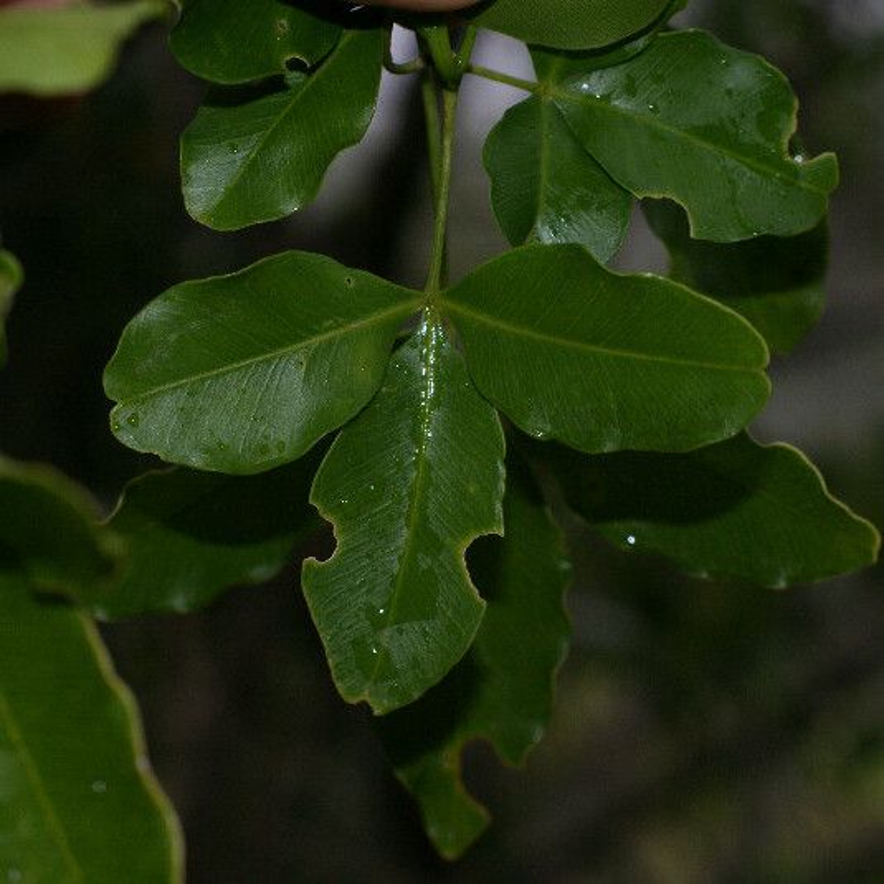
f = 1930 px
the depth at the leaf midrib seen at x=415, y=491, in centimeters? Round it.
Close to 31 cm.

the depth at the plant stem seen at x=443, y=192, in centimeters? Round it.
Close to 32 cm.

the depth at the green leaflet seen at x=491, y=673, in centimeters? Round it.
Close to 35 cm.

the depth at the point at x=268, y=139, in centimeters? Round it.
Close to 32 cm.

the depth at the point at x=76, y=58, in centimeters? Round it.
Close to 24 cm.

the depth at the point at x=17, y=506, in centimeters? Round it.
Close to 26 cm.

